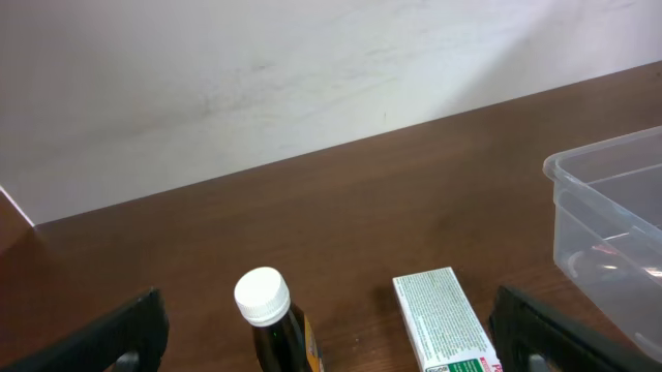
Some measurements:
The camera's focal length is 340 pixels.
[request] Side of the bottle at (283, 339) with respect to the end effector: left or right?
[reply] left
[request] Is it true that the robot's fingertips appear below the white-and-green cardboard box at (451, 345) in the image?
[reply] no
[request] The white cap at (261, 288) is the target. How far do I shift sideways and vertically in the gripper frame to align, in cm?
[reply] 3.6 cm to the left; 5.2 cm down
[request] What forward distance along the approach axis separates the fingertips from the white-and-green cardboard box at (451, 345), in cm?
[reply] 8.7 cm
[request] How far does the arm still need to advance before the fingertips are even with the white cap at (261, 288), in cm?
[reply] 6.2 cm
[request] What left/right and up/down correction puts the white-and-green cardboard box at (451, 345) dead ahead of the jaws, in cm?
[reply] 8.2 cm to the right; 12.6 cm down
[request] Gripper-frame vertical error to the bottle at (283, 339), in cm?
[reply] 8.4 cm down
